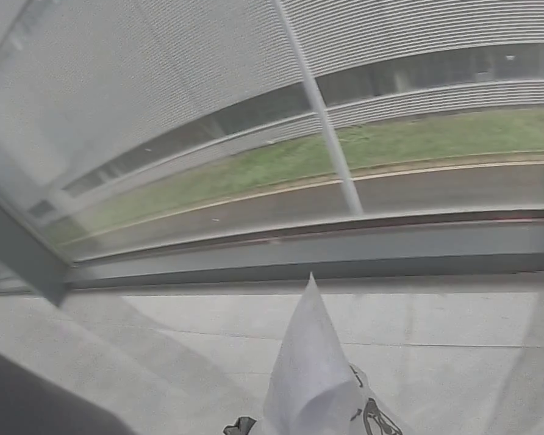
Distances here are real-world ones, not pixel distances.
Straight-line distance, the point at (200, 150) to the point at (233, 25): 22.0cm.
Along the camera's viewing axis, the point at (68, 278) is 99.3cm out.
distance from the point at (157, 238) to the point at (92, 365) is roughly 35.9cm
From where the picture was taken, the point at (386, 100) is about 39.9cm away.
